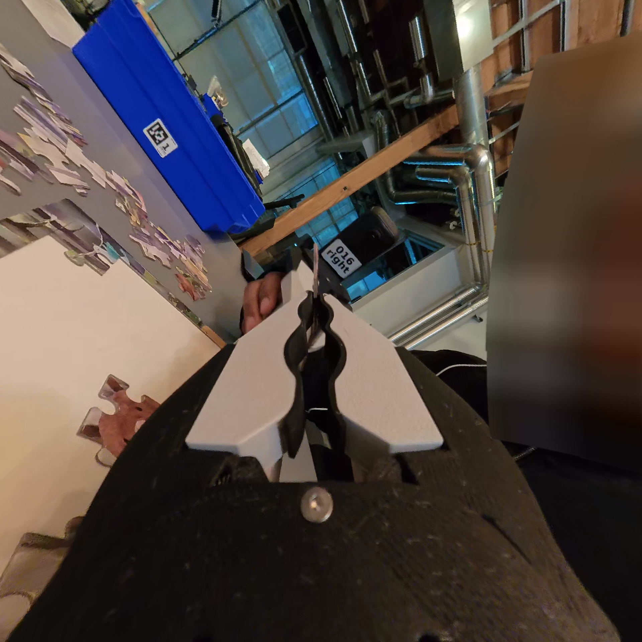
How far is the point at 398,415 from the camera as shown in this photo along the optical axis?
0.07m

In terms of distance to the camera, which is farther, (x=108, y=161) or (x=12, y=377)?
(x=108, y=161)

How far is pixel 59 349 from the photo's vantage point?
0.12 metres

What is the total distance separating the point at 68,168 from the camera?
205mm

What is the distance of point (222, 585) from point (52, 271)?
17.3 centimetres

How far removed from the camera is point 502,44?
7.997 feet

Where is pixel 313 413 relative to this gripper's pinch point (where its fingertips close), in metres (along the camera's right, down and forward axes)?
(-0.012, 0.159, 0.266)

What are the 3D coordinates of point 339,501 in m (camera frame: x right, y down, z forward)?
(0.003, 0.034, 0.051)

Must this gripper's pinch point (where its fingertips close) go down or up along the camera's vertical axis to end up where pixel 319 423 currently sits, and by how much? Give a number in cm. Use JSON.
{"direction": "down", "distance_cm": 17.3}

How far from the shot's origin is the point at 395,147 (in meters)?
2.70

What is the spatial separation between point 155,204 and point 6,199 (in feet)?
0.65

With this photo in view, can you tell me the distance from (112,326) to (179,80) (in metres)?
0.40

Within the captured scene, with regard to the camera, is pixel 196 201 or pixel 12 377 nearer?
pixel 12 377

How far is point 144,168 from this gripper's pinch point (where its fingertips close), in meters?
0.37

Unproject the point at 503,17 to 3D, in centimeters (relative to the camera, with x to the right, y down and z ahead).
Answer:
(158.9, -263.5, 234.2)

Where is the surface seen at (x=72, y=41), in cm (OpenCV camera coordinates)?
(-34.6, -39.0, 37.6)

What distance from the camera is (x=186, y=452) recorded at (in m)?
0.06

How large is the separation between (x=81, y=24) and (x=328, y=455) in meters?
4.62

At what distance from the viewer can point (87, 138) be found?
0.846 feet

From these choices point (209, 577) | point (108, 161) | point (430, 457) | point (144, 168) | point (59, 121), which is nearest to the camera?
point (209, 577)

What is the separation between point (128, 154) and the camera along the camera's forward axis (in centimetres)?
33.4

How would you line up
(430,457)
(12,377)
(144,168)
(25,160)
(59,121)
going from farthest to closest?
1. (144,168)
2. (59,121)
3. (25,160)
4. (12,377)
5. (430,457)

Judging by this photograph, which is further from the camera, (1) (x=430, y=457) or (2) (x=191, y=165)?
(2) (x=191, y=165)

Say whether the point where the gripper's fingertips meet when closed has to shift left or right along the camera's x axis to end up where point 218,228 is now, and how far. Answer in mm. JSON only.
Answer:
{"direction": "left", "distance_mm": 169}

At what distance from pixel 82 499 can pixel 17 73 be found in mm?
323

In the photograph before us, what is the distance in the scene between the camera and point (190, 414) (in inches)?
2.80

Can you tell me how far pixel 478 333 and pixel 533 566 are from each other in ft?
11.63
